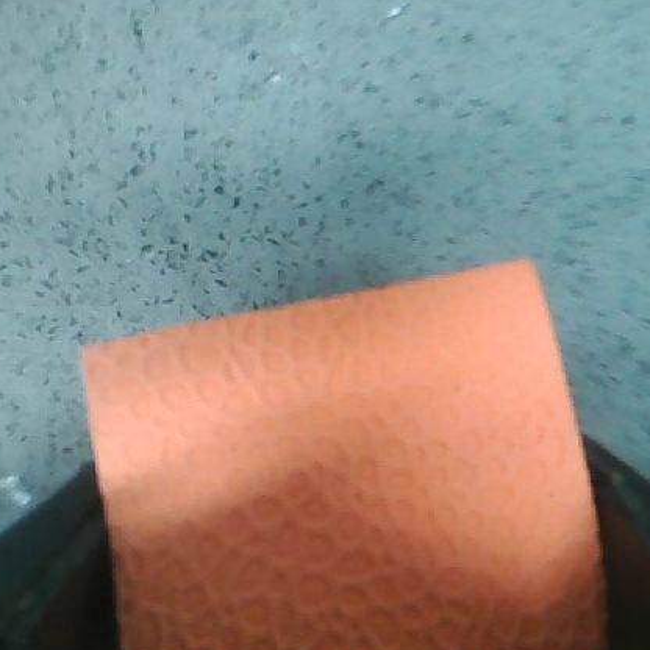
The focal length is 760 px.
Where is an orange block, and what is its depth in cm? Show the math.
Pixel: (344, 482)
Edge pixels: (114, 555), (588, 485)
Apparent span = √((588 - 114)² + (555 - 485)²) = 479 px
Actual span ≈ 5.8 cm
Distance from the camera = focal length · actual span / apparent span = 760 · 5.8 / 479 = 9.2 cm
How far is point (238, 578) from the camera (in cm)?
9.0
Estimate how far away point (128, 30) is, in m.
0.193
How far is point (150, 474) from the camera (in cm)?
9.3
